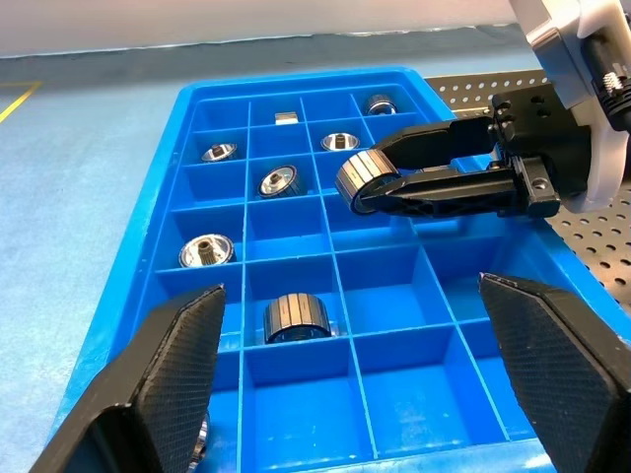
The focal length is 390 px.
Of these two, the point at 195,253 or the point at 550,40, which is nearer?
the point at 550,40

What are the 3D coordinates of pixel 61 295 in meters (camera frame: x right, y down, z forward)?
(-0.168, 0.034, 0.252)

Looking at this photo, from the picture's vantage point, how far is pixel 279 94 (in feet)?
1.197

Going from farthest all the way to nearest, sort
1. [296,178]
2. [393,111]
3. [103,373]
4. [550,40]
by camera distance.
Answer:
1. [393,111]
2. [296,178]
3. [550,40]
4. [103,373]

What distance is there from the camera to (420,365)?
19.6 cm

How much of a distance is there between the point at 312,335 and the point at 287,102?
0.841ft

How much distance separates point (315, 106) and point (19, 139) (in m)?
0.326

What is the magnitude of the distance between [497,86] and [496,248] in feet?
0.896

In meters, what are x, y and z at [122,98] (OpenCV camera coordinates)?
(-0.243, -0.185, 0.477)

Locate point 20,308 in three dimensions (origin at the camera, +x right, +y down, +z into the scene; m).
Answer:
(-0.191, 0.042, 0.245)

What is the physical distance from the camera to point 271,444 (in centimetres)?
17.3

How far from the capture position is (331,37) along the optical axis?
0.617m

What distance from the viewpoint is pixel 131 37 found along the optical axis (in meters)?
0.606

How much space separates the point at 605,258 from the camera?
0.261 metres

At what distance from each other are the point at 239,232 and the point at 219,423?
0.125 metres

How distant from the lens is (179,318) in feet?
0.252

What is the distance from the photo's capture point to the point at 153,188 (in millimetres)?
241

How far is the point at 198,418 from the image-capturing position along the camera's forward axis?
0.266 ft

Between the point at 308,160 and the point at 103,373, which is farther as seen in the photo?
the point at 308,160

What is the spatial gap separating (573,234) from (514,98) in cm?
14.3

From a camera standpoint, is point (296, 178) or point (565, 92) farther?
point (296, 178)

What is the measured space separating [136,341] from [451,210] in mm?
162

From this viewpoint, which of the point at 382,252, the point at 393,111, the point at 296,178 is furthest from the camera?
the point at 393,111
